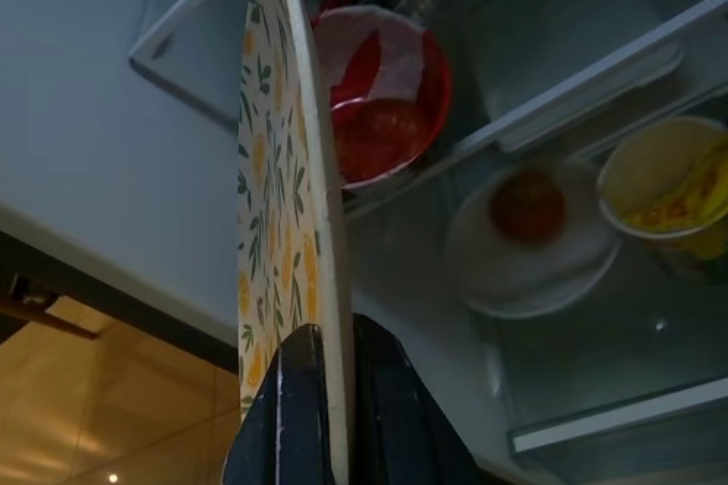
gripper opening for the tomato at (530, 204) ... 6.2 cm
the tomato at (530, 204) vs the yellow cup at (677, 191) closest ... the yellow cup
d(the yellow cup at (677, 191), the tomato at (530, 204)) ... 13.5 cm
